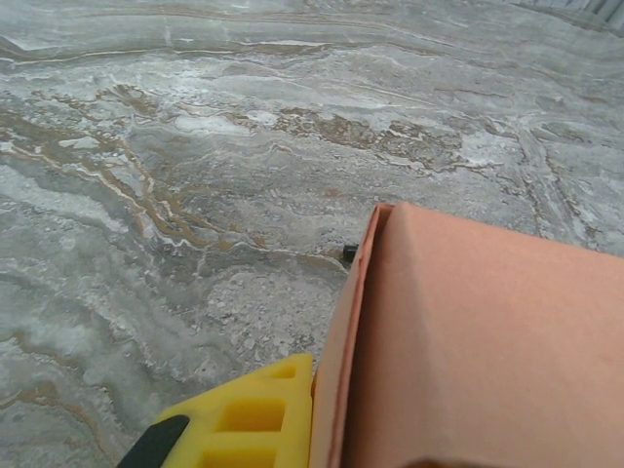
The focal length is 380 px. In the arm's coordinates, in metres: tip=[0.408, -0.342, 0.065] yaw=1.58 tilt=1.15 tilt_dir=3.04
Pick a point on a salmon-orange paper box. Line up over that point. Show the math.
Salmon-orange paper box: at (487, 341)
Where the gripper would land: (322, 378)
Error right in the image ≈ 0.017 m
Error up in the image ≈ -0.007 m (as if seen from straight overhead; perspective puts the point's pixel above the landing spot)
Image right, in the arm's axes = (cos(yaw), sin(yaw)) = (cos(1.58), sin(1.58)) = (-0.009, 1.000)
Image up, in the arm's axes = (-sin(yaw), cos(yaw)) = (-1.000, -0.009)
Move = error right * image right + error up * image up = 0.017 * (-0.009, 1.000) + (-0.007) * (-1.000, -0.009) = (0.007, 0.017) m
Target = tip + move = (0.408, -0.342) + (0.007, 0.017) = (0.415, -0.325) m
Distance to move = sqrt(0.007^2 + 0.017^2) = 0.018 m
Already lined up (within 0.02 m)? 0.018 < 0.02, so yes
